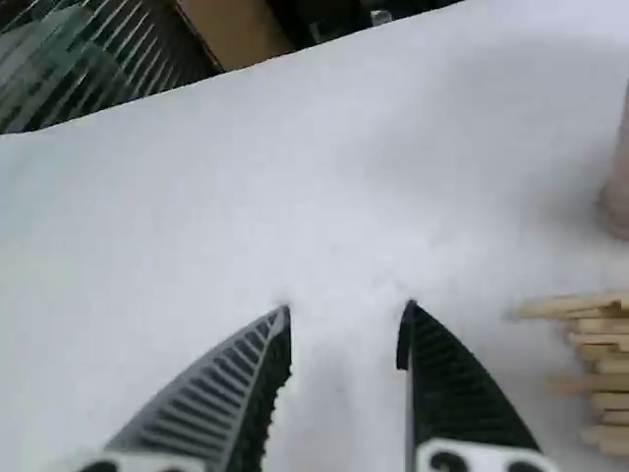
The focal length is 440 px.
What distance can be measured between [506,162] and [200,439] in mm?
212

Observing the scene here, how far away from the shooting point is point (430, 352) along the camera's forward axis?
0.109 metres

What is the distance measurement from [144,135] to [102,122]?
0.228 feet

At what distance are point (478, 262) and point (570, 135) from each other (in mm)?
95

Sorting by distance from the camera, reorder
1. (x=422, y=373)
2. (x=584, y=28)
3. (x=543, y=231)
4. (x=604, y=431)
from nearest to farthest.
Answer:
1. (x=422, y=373)
2. (x=604, y=431)
3. (x=543, y=231)
4. (x=584, y=28)

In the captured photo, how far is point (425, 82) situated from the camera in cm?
30.2

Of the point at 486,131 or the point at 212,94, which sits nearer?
the point at 486,131

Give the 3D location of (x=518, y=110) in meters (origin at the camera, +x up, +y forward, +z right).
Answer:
(0.073, 0.259, 0.119)

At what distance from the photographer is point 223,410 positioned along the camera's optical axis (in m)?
0.090

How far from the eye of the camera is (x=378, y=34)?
0.362 metres

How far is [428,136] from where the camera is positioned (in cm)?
26.7

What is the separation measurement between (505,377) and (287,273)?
112mm

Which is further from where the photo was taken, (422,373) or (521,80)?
(521,80)

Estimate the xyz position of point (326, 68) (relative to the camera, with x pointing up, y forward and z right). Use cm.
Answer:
(13.4, 35.4, 1.0)

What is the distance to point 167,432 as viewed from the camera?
0.084 m

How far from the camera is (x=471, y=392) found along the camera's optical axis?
0.310 ft

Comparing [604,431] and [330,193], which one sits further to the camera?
[330,193]

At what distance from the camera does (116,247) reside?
0.286 metres

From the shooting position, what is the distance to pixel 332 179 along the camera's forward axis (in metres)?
0.267

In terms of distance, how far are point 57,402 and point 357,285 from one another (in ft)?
0.528

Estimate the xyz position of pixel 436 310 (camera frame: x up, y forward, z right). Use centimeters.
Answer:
(-3.2, 19.4, 5.4)

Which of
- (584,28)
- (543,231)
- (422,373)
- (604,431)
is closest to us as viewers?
(422,373)

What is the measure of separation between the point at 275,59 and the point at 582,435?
0.350m
